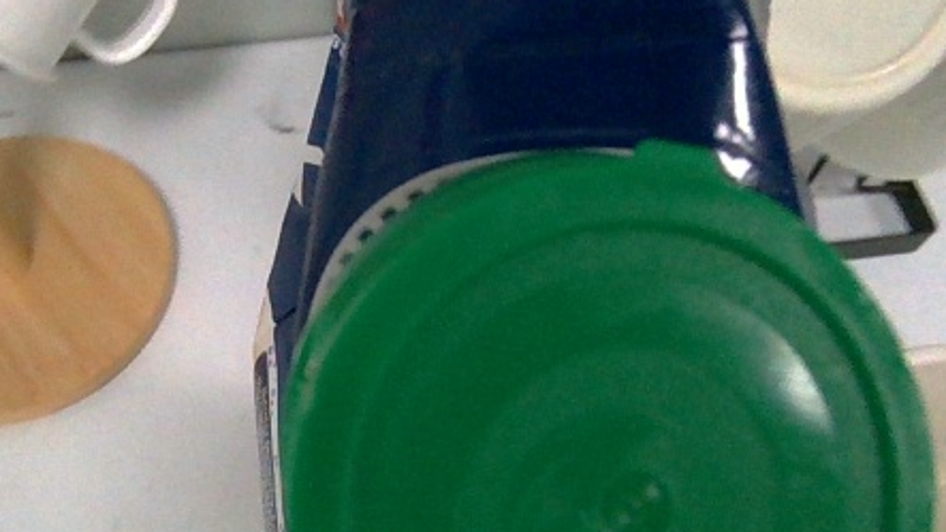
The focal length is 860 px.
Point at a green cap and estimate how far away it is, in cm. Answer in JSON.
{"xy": [609, 464], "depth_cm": 5.6}
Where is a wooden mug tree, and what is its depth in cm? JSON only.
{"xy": [5, 276], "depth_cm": 30.7}
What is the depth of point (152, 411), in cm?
30.7
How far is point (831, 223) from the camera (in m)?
0.347
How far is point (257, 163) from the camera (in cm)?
35.8
